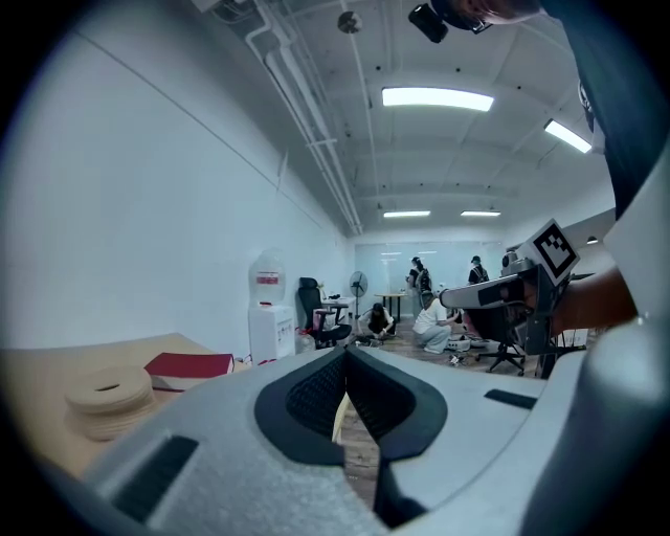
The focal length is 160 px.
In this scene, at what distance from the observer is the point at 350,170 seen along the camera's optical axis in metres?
3.157

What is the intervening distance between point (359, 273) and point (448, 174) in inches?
142.86

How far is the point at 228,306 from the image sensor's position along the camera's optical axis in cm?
105.6

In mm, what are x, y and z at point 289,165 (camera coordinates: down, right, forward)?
(-1402, -691, 1869)

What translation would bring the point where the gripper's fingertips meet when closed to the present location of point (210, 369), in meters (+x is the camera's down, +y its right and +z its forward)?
(0.245, -0.394, 0.236)

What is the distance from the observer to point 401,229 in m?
4.460

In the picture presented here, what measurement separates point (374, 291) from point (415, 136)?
388.5 cm

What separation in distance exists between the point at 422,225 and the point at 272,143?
4.292 metres

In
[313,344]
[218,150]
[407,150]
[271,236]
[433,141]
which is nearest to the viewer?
[218,150]

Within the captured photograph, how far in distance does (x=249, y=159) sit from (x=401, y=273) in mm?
4239

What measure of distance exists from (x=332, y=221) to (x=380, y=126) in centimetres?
222.1

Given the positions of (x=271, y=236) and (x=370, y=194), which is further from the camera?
(x=370, y=194)

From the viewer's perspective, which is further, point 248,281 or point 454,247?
point 454,247

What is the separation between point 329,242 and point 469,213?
3.966 meters

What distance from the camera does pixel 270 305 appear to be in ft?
4.205

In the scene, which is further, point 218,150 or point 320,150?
point 320,150

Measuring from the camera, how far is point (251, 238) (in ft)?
4.329

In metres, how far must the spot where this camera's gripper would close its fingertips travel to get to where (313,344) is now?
1.870

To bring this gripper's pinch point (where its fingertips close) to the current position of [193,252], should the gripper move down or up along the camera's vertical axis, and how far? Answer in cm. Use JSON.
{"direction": "up", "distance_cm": 15.7}

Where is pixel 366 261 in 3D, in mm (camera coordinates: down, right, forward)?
(-235, 791, 4668)

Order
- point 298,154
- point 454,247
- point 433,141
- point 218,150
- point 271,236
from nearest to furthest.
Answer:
point 218,150, point 271,236, point 298,154, point 433,141, point 454,247

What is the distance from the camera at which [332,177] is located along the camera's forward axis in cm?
232.1

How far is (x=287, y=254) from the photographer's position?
1.891 m

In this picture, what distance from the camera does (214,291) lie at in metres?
0.939

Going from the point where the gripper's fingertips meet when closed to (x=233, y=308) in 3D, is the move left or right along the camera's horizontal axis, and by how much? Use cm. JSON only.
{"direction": "left", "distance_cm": 85.6}

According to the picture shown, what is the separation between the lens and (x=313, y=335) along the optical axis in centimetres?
185.9

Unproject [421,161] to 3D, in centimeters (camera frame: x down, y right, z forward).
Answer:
(-241.5, 181.4, 292.5)
